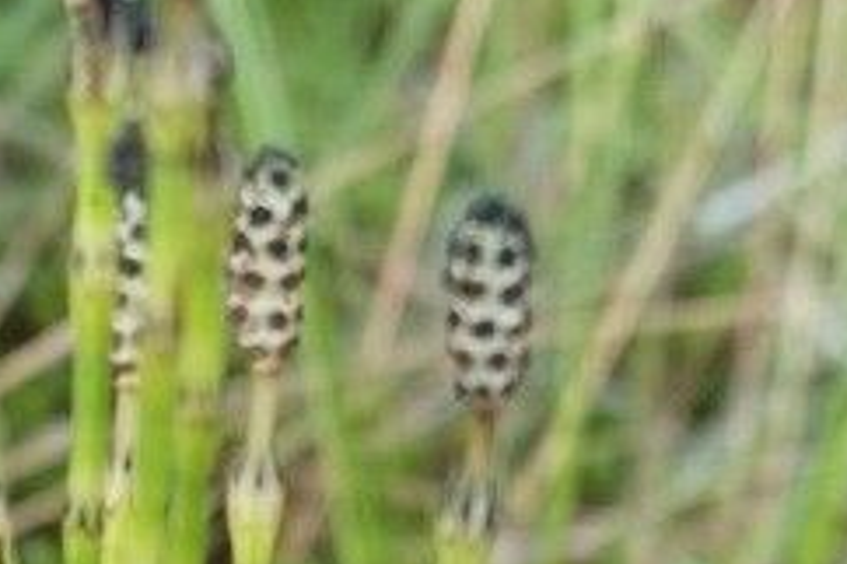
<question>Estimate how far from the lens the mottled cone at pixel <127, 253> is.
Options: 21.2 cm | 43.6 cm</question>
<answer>21.2 cm</answer>
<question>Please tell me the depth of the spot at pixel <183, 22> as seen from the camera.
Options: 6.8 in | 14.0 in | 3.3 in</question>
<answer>6.8 in</answer>
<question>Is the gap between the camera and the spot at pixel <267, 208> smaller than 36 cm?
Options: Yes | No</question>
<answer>Yes</answer>
